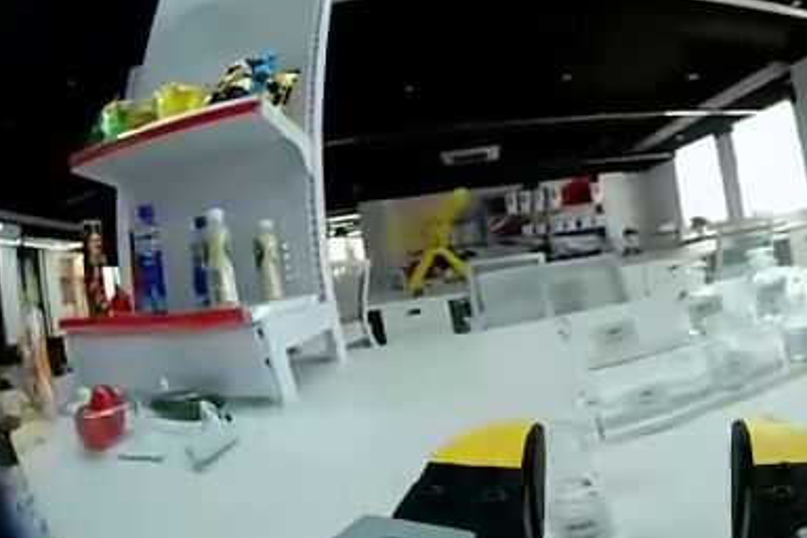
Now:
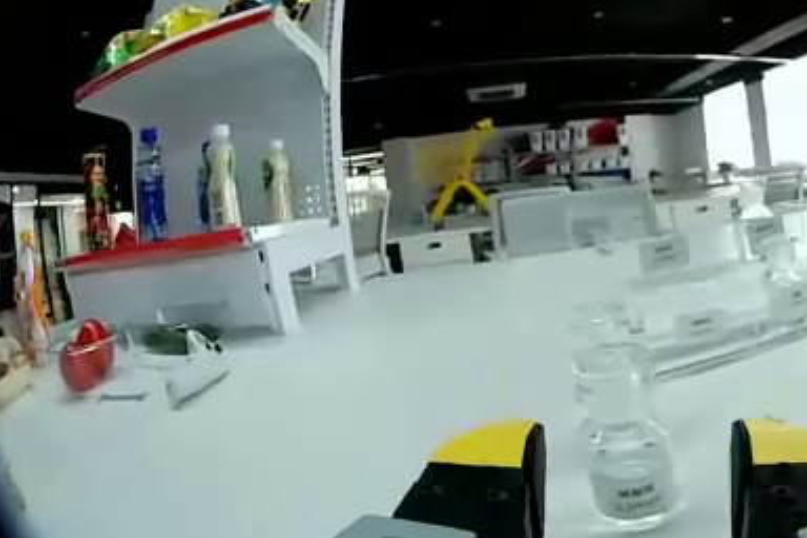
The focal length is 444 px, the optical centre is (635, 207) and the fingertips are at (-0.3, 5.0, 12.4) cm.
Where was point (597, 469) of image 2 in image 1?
[552, 511]
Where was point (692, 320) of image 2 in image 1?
[639, 392]
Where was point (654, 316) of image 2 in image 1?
[606, 389]
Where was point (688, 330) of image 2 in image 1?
[637, 400]
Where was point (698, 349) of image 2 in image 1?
[645, 417]
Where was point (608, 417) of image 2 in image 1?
[559, 473]
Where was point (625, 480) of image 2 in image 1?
[572, 517]
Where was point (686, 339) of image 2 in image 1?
[635, 407]
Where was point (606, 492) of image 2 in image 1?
[558, 528]
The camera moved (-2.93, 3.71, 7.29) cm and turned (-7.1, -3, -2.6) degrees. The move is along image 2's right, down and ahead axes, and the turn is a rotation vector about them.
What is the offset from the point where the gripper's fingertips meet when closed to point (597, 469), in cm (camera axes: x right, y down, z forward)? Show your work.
Match in image 1: (552, 511)
Lens distortion: too large to triangulate
Estimated depth ≈ 17.6 cm
Right of the camera ≈ -1.7 cm
Down from the camera ≈ 11.9 cm
Offset = (right, down, depth) − fingertips = (-1.7, 11.9, 17.6) − (-0.3, 5.0, 12.4) = (-1.4, 6.9, 5.2) cm
Between the fingers? no
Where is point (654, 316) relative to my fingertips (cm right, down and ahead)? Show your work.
Match in image 1: (606, 389)
Lens distortion: too large to triangulate
Estimated depth ≈ 38.1 cm
Right of the camera = (x − centre x) × depth / focal length = (654 − 635) × 38.1 / 444 = 1.6 cm
Down from the camera = (y − centre y) × depth / focal length = (316 − 207) × 38.1 / 444 = 9.4 cm
Offset = (right, down, depth) − fingertips = (1.6, 9.4, 38.1) − (-0.3, 5.0, 12.4) = (1.9, 4.4, 25.7) cm
Between the fingers? no
